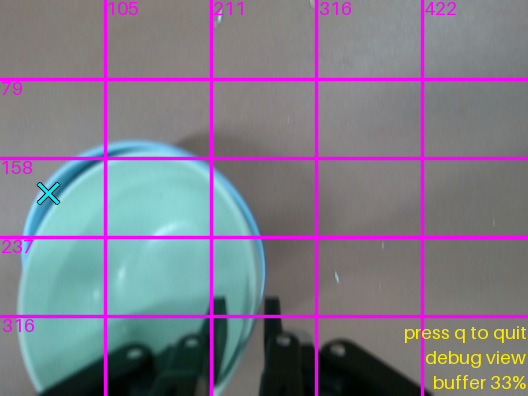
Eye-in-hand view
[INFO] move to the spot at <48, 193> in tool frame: 4.0 inches to the left; 2.4 inches up; 0.4 inches forward.
